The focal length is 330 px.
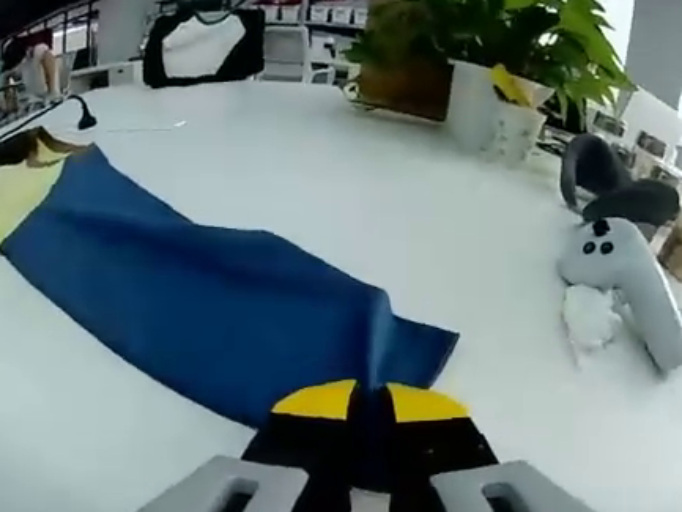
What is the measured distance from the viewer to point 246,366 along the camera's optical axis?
0.127 m

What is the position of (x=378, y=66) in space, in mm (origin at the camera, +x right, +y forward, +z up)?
(72, 609, 393)

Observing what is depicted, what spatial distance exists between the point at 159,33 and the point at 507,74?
1.166 metres

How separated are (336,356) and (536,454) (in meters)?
0.095

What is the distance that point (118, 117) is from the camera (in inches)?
18.77

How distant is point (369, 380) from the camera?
12.2 centimetres

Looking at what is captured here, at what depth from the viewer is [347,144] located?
0.392 metres

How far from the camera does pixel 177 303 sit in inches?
5.90

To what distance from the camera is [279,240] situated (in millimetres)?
186

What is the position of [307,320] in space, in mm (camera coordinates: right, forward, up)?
(-16, 152, -30)

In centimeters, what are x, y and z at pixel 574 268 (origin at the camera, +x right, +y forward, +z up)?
(16.1, 19.0, -1.2)

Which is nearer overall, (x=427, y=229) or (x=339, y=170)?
(x=427, y=229)

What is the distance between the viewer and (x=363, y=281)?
0.172 m

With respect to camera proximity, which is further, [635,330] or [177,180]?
[177,180]

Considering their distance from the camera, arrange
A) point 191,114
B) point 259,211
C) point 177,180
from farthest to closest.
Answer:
1. point 191,114
2. point 177,180
3. point 259,211

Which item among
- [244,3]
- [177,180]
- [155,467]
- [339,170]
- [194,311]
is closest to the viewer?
[155,467]

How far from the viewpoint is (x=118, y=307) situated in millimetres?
140

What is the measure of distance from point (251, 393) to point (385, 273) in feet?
0.342

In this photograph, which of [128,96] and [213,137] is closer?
[213,137]

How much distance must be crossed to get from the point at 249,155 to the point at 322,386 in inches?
11.37

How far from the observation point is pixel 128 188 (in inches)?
9.50

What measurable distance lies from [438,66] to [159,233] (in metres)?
0.588

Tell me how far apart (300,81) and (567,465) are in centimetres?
253.5
